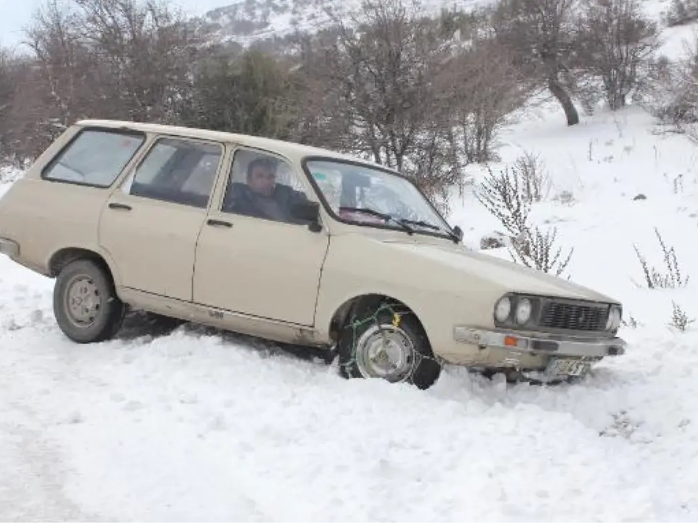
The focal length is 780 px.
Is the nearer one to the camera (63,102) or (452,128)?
(452,128)

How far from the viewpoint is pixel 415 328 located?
486 cm

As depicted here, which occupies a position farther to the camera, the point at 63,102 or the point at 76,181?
the point at 63,102

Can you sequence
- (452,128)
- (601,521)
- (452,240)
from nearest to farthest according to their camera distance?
(601,521) < (452,240) < (452,128)

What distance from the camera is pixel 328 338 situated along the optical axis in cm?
513

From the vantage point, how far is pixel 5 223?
634 cm

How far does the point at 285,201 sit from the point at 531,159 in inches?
495

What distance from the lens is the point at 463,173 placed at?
17.5 meters

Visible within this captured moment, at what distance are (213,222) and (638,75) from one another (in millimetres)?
25810

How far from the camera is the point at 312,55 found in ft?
71.1

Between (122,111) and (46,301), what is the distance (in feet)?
63.9

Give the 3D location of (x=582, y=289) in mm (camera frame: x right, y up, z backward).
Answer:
(1581, -187, -5294)

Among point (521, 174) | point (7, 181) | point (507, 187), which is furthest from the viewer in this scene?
point (7, 181)

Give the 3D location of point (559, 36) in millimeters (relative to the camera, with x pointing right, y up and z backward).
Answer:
(7462, 7984, -27733)

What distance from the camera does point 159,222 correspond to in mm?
5709

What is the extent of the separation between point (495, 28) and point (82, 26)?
50.6 ft

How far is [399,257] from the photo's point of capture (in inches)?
195

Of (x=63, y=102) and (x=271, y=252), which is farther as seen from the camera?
(x=63, y=102)

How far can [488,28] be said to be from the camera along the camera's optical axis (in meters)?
31.7

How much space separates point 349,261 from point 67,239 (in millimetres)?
2426

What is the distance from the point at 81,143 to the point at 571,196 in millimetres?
10293

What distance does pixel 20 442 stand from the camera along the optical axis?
4112 millimetres

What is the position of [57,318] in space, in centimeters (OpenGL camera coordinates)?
(-230, -45, -611)
